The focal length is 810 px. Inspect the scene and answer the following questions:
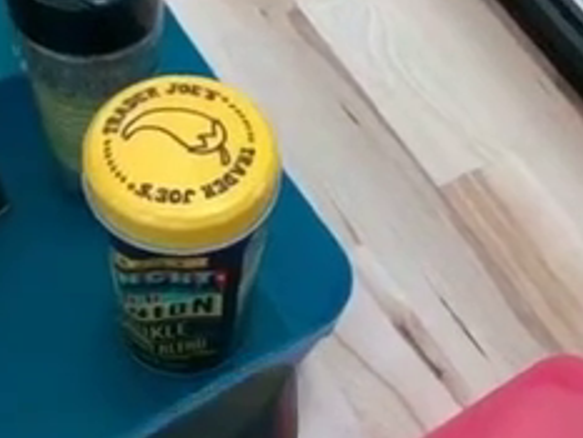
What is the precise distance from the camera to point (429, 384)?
30.6 cm

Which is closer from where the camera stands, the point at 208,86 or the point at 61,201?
the point at 208,86

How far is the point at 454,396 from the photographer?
30.4cm

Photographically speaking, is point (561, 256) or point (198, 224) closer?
point (198, 224)

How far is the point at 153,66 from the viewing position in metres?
0.277

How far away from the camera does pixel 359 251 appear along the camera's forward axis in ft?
1.088

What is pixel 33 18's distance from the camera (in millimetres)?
249

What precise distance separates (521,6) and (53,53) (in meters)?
0.237

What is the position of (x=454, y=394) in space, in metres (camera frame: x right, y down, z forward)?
(0.062, 0.067, 0.305)

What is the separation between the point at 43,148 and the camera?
0.341 metres

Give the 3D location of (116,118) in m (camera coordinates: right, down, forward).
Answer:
(-0.043, -0.025, 0.220)

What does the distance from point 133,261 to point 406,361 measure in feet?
0.417

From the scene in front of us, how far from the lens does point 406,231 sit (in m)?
0.338

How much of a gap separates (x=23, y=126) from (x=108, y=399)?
0.119 m

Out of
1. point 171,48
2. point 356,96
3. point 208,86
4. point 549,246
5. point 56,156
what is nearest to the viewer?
point 208,86

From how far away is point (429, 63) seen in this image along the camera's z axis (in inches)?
15.11

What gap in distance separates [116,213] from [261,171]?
0.037m

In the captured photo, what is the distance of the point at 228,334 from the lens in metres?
0.276

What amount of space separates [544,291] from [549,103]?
0.100 meters

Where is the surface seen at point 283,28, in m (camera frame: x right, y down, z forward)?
(-0.002, -0.087, 0.385)

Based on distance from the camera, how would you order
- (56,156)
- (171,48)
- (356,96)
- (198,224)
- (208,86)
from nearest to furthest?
(198,224) < (208,86) < (171,48) < (56,156) < (356,96)

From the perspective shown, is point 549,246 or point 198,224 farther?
point 549,246

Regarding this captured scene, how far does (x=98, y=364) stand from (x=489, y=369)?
0.145 metres
